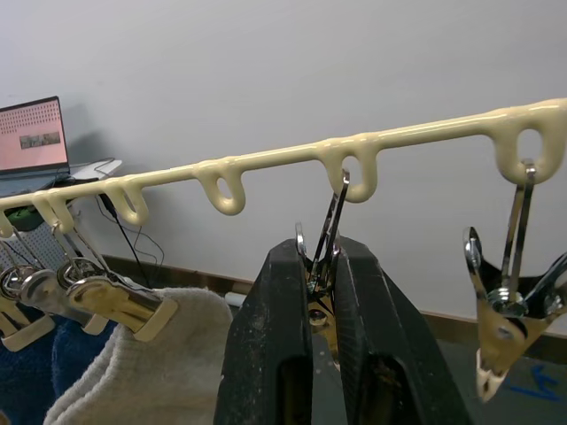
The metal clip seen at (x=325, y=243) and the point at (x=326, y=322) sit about 2.2 cm from each other.
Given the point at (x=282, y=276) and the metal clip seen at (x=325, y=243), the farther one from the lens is the metal clip seen at (x=325, y=243).
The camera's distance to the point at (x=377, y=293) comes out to 7.2 cm.
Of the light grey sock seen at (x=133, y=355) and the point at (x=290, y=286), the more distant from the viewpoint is the light grey sock seen at (x=133, y=355).
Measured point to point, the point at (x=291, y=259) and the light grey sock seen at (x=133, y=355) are 6.9 cm apart.
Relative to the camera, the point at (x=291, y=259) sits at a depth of 8.4 cm.
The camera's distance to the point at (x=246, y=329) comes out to 6.7 cm.
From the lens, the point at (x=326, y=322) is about 9.4 cm away.
